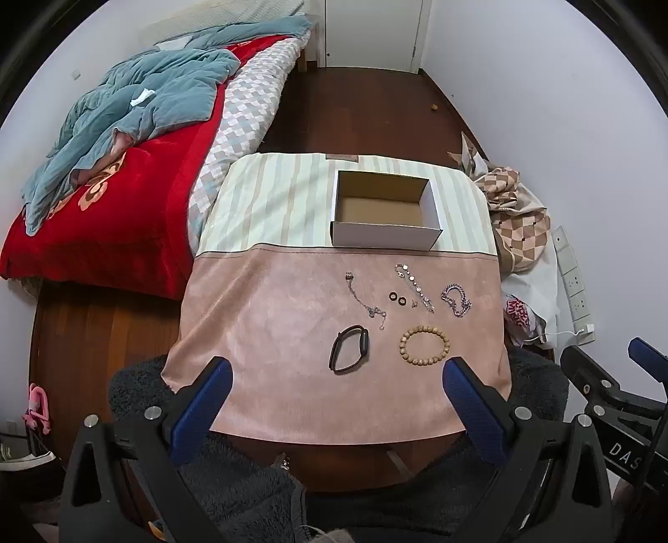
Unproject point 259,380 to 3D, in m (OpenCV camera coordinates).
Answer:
(-0.117, 0.148, 0.357)

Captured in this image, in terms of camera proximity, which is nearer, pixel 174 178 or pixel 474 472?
pixel 474 472

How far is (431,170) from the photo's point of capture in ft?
1.749

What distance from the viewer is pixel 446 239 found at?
0.461 metres

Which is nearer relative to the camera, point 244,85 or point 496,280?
point 496,280

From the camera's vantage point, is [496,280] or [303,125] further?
[303,125]

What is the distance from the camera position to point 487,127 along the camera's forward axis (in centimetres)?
105.6

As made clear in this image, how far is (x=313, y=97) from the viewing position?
4.733ft

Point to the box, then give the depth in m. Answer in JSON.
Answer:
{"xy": [386, 239], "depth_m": 0.420}

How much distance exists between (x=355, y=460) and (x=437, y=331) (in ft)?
1.902

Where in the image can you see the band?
(348,348)

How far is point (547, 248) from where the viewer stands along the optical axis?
72.2cm

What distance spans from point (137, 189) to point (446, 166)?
4.468ft

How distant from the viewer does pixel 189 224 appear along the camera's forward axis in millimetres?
453

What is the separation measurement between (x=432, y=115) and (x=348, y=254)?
5.272 ft

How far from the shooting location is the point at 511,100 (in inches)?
30.53

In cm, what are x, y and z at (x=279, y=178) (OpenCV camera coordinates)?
(-12.0, -22.6, 50.9)

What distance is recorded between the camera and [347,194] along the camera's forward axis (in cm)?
48.7

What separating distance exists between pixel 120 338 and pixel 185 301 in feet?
2.556
